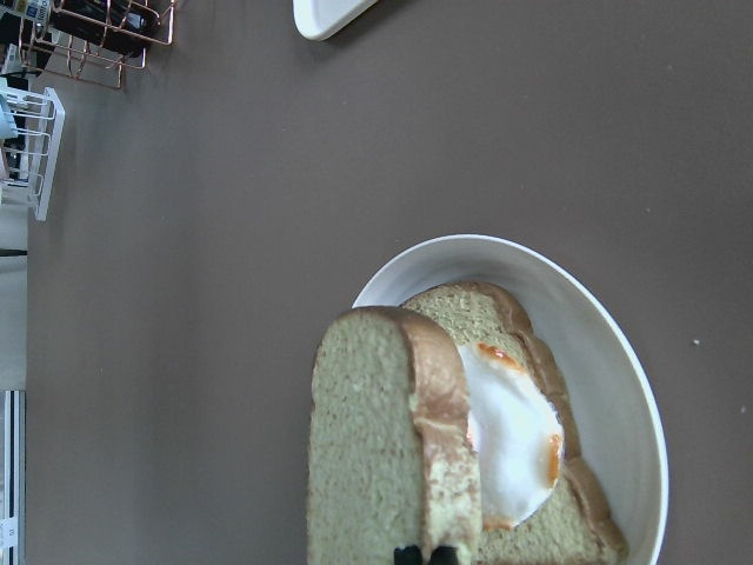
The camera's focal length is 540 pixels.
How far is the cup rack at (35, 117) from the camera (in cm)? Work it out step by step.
Real size ~ 24.2 cm
Edge pixels: (32, 93), (32, 208)
Size in the image = 208 - 93 = 115 px
Distance = focal length * real size / size in the image = 540 * 24.2 / 115 = 113.6 cm
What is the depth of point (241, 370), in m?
0.480
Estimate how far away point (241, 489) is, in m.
0.473
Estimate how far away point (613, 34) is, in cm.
24.5
